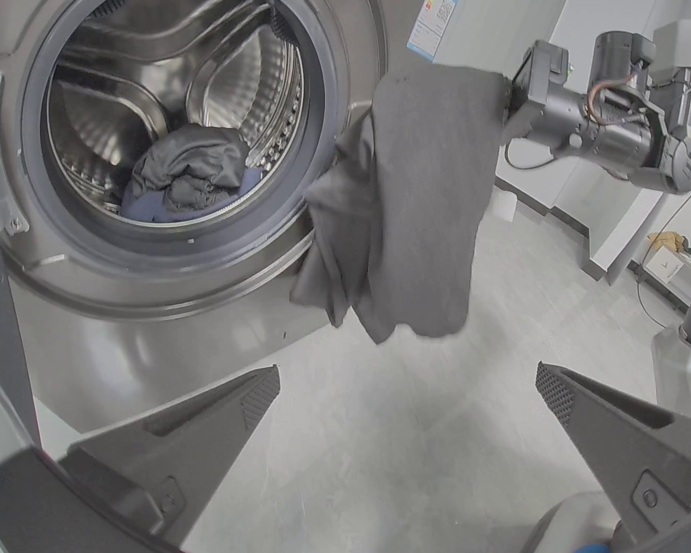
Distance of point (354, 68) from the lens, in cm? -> 26.1 centimetres.
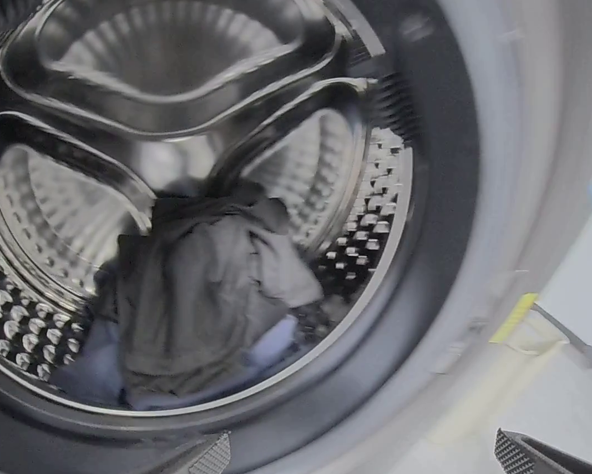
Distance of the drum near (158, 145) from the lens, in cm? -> 31.0 centimetres.
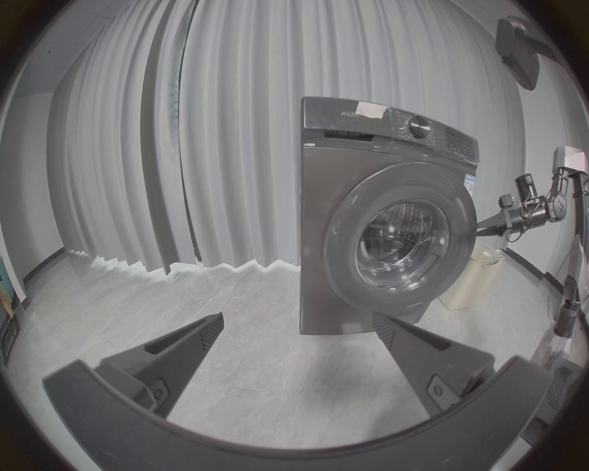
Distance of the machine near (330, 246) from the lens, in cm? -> 40.8 centimetres.
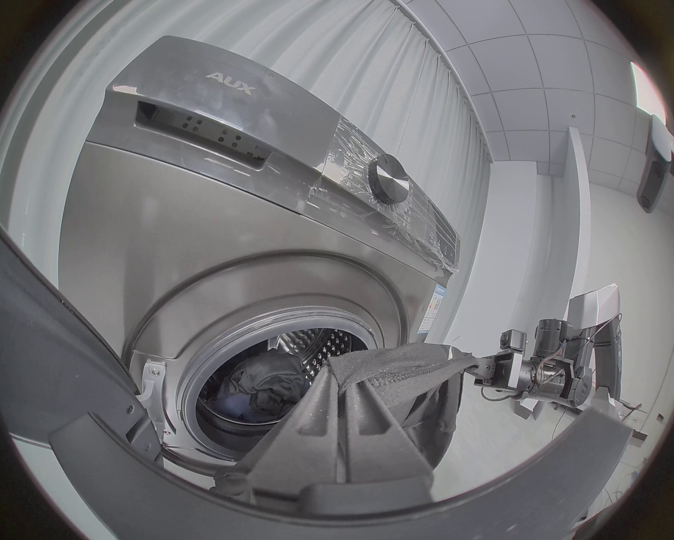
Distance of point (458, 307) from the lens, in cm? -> 213.1 centimetres.
